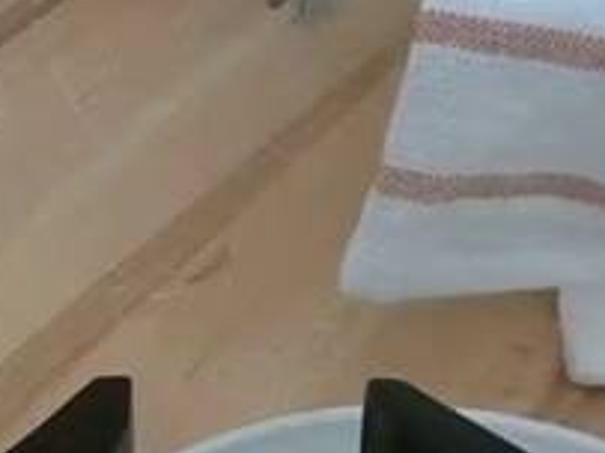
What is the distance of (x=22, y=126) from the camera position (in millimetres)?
305

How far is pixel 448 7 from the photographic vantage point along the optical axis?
198 millimetres

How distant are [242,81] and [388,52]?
0.053 meters

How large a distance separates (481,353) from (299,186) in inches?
2.93

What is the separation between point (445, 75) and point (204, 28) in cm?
16.7

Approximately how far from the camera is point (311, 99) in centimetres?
32.3

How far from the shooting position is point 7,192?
0.931 ft

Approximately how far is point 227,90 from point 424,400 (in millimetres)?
235

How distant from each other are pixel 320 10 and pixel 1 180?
0.136 m

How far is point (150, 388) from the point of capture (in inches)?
9.47

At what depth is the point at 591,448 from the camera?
20.7 centimetres

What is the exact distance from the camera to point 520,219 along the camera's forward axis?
0.224 metres

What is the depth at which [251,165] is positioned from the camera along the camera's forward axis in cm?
30.0

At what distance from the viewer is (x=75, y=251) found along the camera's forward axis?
0.270m

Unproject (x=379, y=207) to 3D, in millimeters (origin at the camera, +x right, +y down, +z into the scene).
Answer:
(15, -4, 212)

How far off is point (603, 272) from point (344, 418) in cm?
8.4

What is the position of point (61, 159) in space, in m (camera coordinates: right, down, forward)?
(-0.076, -0.021, 0.296)

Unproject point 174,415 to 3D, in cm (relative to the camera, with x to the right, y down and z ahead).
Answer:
(-3.2, 4.7, 23.6)
